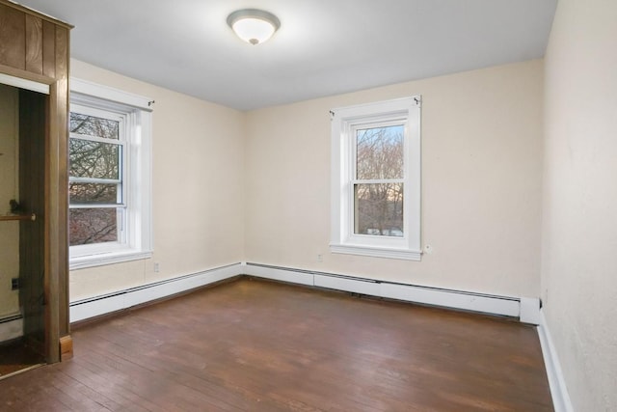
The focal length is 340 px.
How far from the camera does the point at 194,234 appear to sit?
15.0ft

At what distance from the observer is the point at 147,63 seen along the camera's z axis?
339 cm

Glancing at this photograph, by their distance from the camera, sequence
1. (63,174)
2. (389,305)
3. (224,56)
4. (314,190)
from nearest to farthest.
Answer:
(63,174), (224,56), (389,305), (314,190)

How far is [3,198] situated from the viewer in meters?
2.84

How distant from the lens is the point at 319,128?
15.3ft

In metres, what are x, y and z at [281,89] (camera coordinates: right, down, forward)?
(-0.34, -1.43, 4.23)

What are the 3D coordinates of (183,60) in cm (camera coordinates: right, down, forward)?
(-120, -140, 332)

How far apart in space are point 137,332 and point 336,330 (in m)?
1.82

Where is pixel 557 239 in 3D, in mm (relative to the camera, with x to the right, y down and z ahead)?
(1704, 231, 2355)

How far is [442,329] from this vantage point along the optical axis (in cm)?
321

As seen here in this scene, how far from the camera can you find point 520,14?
8.22ft

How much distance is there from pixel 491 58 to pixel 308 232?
9.52 ft

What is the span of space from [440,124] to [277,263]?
2.87m

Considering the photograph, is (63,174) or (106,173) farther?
(106,173)

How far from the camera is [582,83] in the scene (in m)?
1.69

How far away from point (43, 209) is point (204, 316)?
1733 millimetres

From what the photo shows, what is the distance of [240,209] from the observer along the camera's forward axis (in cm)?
532

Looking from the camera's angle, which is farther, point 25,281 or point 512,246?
point 512,246

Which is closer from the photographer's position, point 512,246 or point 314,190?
point 512,246

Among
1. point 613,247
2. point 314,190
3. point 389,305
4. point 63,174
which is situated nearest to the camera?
point 613,247

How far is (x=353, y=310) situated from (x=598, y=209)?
275cm

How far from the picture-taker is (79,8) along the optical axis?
2430 mm

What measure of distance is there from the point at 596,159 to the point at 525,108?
2293 mm
